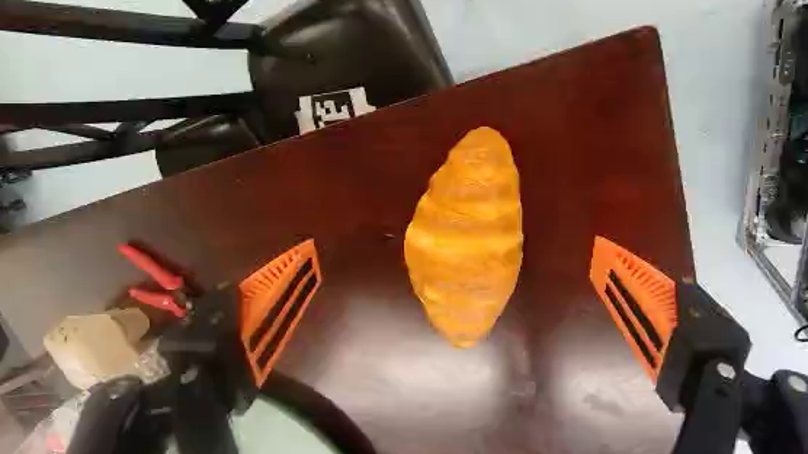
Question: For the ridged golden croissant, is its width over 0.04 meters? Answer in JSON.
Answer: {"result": true}

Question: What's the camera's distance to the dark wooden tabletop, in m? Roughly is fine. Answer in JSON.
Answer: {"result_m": 0.17}

